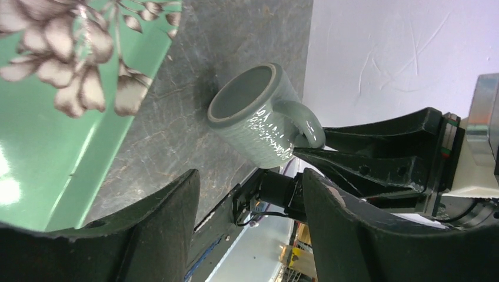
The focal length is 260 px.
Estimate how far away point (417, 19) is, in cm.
52.8
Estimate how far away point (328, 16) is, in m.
0.597
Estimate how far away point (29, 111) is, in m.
0.145
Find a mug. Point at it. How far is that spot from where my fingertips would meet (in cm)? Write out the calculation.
Where the fingertips would meet: pixel (250, 173), depth ≈ 14.9 cm
Mug: pixel (253, 117), depth ≈ 23.7 cm
Forward = object depth - fingertip depth = 23.7 - 14.9 = 8.8 cm
Right of the fingertips ≈ 0.2 cm
Down from the fingertips ≈ -4.1 cm
Straight-line distance = √(forward² + right² + down²) = √(8.8² + 0.2² + (-4.1)²) = 9.7 cm
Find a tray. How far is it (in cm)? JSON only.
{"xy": [53, 170], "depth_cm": 16.4}
